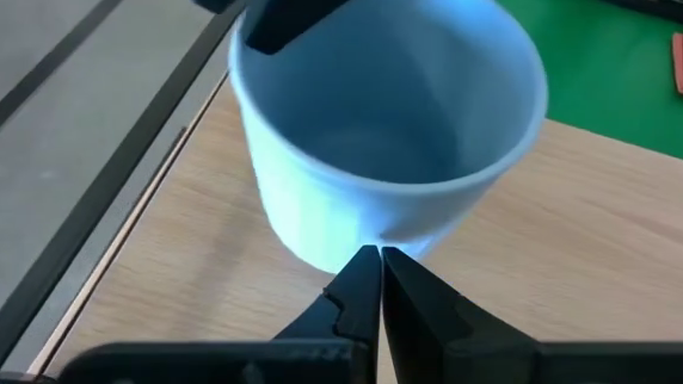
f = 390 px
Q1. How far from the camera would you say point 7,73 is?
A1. I'd say 1326 mm.

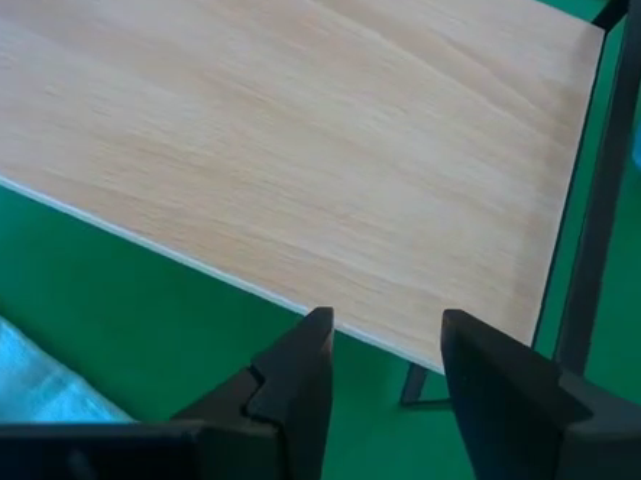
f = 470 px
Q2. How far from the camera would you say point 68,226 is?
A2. I'd say 344 mm.

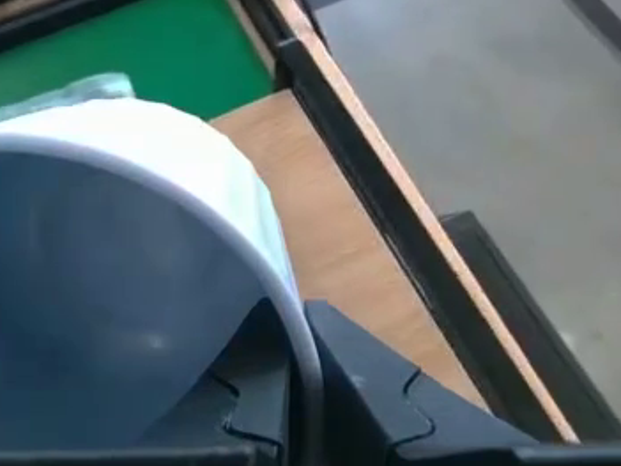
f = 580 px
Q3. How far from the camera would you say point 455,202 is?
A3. I'd say 1213 mm.

